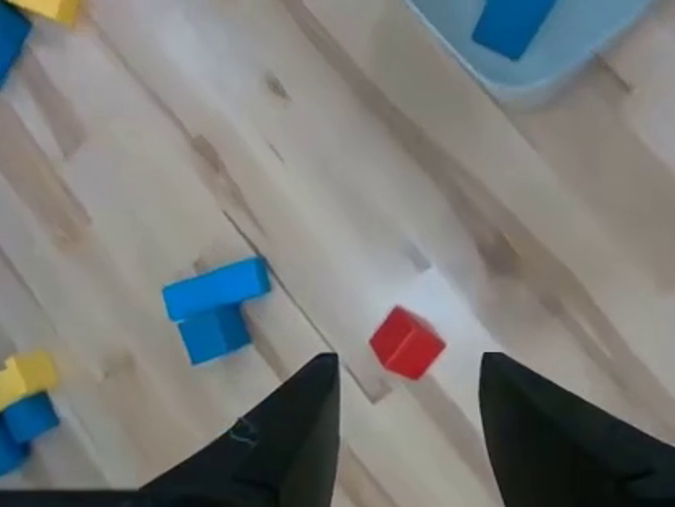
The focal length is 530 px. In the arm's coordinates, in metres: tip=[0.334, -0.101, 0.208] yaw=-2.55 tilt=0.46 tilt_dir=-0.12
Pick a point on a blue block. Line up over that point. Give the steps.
Blue block: pixel (233, 284)
Going straight down, the gripper lands at: (518, 301)
Gap right in the image ≈ -0.179 m
Gap up in the image ≈ 0.007 m
Image right, in the arm's axes = (cos(yaw), sin(yaw)) = (cos(-2.55), sin(-2.55)) = (-0.830, -0.558)
Image up, in the arm's axes = (-sin(yaw), cos(yaw)) = (0.558, -0.830)
Move = gap right × image right + gap up × image up = -0.179 × (-0.830, -0.558) + 0.007 × (0.558, -0.830) = (0.152, 0.094) m
Target = tip + move = (0.334, -0.101) + (0.152, 0.094) = (0.486, -0.007) m
Length of the move = √(0.152² + 0.094²) = 0.179 m
Already lined up (within 0.02 m)? 0.179 ≥ 0.02, so no
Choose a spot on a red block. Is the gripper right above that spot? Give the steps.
Red block: pixel (408, 344)
Going straight down, the gripper lands at: (518, 301)
Gap right in the image ≈ -0.064 m
Gap up in the image ≈ -0.028 m
Image right, in the arm's axes = (cos(yaw), sin(yaw)) = (cos(-2.55), sin(-2.55)) = (-0.830, -0.558)
Image up, in the arm's axes = (-sin(yaw), cos(yaw)) = (0.558, -0.830)
Move = gap right × image right + gap up × image up = -0.064 × (-0.830, -0.558) + (-0.028) × (0.558, -0.830) = (0.037, 0.059) m
Target = tip + move = (0.334, -0.101) + (0.037, 0.059) = (0.371, -0.042) m
Length of the move = √(0.037² + 0.059²) = 0.070 m
Lined up (within 0.02 m)? 0.070 ≥ 0.02, so no
